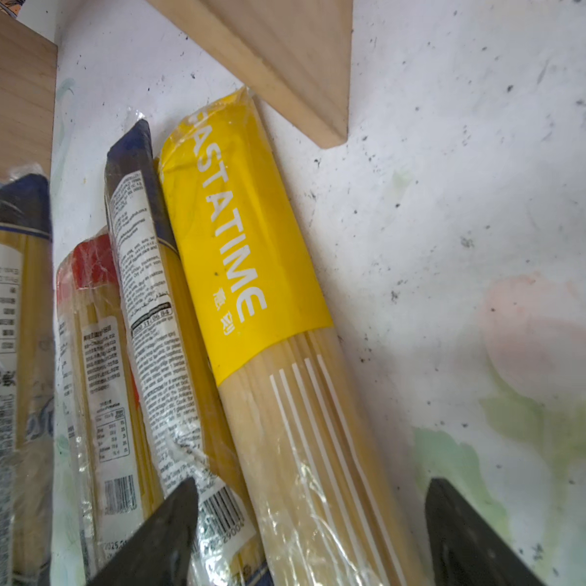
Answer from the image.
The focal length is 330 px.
Q: distance from camera to the yellow pack at column 239, row 235? [cm]
A: The camera is 15.7 cm from the yellow pack at column 239, row 235.
Q: Is the yellow pack at column 239, row 235's width bigger than 16 cm?
A: No.
